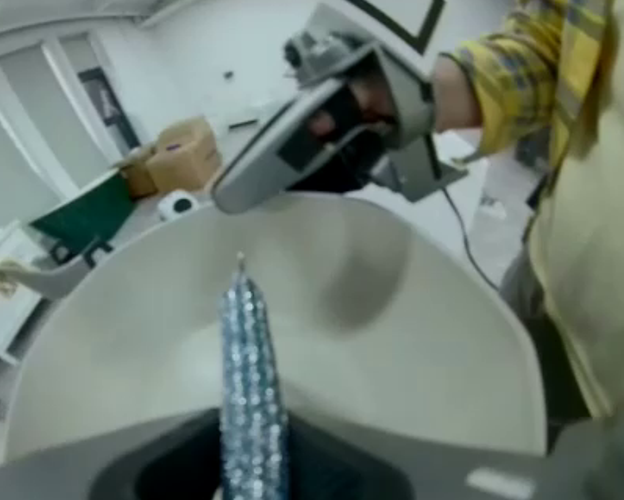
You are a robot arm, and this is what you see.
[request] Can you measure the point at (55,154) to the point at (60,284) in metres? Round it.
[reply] 2.6
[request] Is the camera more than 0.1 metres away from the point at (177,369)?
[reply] Yep
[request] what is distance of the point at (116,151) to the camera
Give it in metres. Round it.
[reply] 2.5
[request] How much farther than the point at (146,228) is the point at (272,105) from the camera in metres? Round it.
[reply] 1.9
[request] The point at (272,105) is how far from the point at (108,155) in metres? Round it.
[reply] 2.7
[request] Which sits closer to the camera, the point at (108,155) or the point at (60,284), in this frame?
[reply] point at (60,284)
